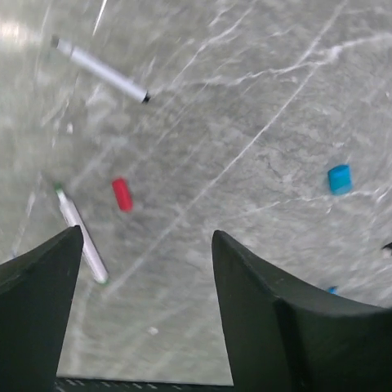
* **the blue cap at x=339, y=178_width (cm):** 3
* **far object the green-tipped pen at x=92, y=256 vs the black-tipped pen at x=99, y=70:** green-tipped pen
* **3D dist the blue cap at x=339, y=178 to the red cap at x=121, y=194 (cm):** 26
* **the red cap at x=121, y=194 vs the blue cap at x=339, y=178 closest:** red cap
